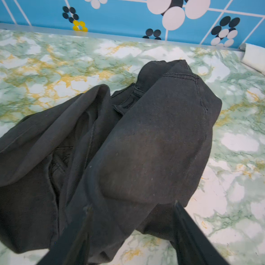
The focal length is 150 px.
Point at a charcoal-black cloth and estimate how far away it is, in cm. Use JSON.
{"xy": [117, 143], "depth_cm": 15.1}
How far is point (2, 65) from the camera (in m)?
0.316
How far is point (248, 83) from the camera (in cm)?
38.0
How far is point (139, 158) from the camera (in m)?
0.157
